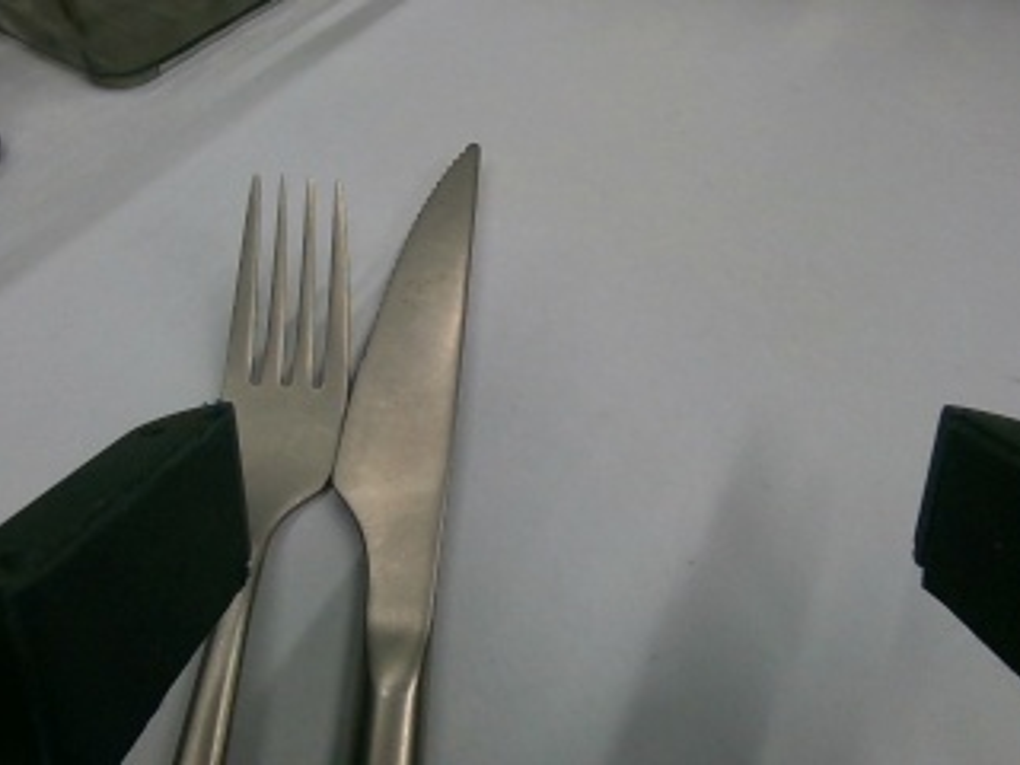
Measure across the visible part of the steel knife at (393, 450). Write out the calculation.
True span ≈ 2.0 cm
Opposite edges: (339, 445), (447, 456)
Apparent span = sqrt((447 - 339)^2 + (456 - 445)^2) = 109 px
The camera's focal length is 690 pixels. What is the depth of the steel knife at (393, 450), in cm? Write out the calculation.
Depth = focal length * true span / apparent span = 690 * 2.0 / 109 = 12.7 cm
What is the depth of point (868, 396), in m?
0.152
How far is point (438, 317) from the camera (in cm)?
14.7
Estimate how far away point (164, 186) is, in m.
0.166
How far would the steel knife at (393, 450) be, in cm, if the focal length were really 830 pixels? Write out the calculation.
Depth = focal length * true span / apparent span = 830 * 2.0 / 109 = 15.2 cm
